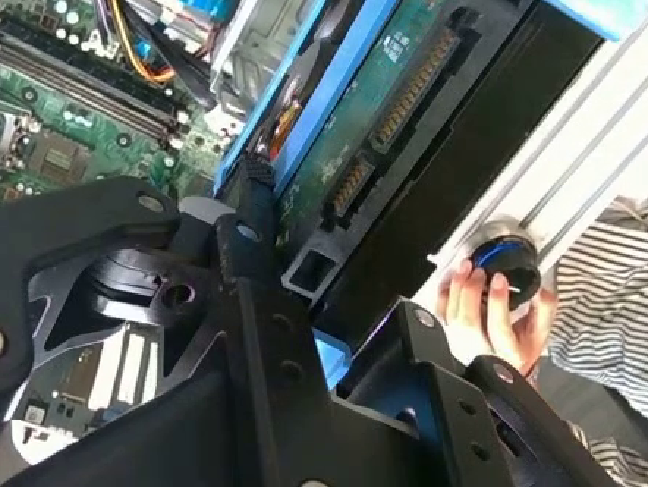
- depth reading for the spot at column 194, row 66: 36.4 centimeters
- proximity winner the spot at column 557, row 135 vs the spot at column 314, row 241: The spot at column 314, row 241
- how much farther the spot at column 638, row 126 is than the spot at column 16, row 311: 45.5 centimeters
